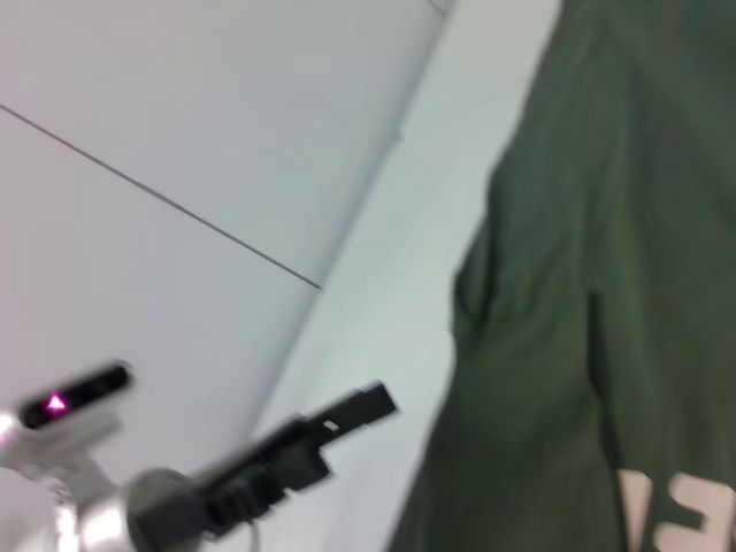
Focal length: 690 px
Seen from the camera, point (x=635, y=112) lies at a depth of 44 cm.
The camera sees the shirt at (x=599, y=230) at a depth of 41 cm.
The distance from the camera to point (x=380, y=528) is 48 cm.
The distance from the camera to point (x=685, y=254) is 35 cm.
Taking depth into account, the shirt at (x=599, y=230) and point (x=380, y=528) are 24 cm apart.
